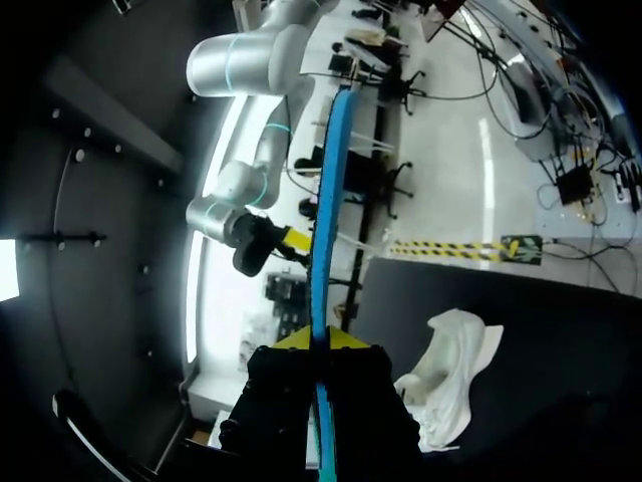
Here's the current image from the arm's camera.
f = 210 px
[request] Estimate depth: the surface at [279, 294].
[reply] About 274 centimetres.
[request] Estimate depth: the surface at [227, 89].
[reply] About 24 centimetres.
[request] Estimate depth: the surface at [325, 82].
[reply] About 304 centimetres.
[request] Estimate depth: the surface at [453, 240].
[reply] About 132 centimetres.
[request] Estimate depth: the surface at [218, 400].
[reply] About 254 centimetres.
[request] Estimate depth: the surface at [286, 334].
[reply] About 275 centimetres.
